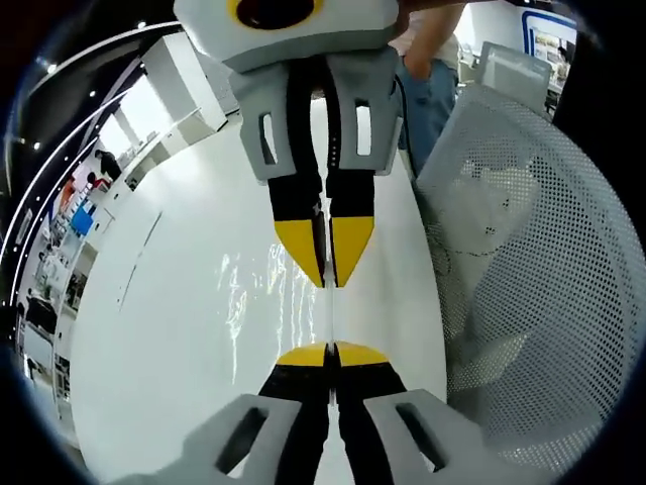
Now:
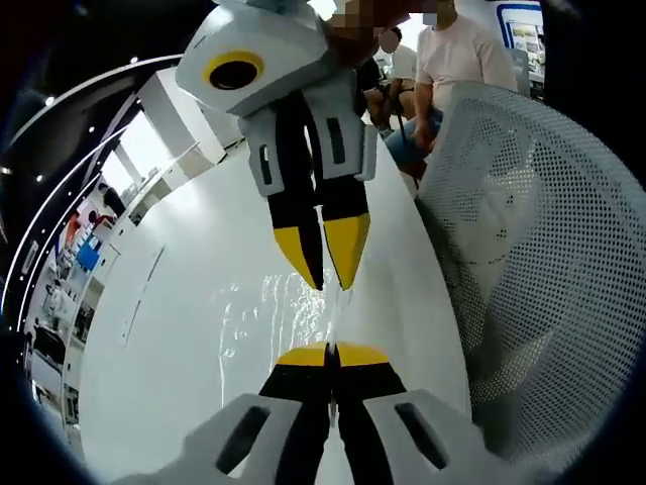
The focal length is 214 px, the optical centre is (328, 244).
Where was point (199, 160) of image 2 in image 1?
[199, 125]
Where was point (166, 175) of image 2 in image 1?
[164, 139]
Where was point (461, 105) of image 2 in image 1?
[469, 106]
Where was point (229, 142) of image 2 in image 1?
[231, 109]
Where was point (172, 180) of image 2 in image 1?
[170, 144]
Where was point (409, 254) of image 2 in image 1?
[401, 237]
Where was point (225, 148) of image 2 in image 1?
[227, 114]
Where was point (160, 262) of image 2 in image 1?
[158, 228]
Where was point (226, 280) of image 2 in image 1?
[224, 248]
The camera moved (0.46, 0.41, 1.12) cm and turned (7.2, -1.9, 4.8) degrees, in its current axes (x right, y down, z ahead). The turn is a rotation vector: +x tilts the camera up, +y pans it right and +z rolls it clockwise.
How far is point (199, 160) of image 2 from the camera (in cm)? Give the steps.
Same point in image 1: (199, 125)
Lens distortion: too large to triangulate
Depth by eye ~ 314.5 cm
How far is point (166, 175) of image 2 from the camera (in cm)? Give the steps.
Same point in image 1: (164, 139)
Lens distortion: too large to triangulate
Depth by eye ~ 236.5 cm
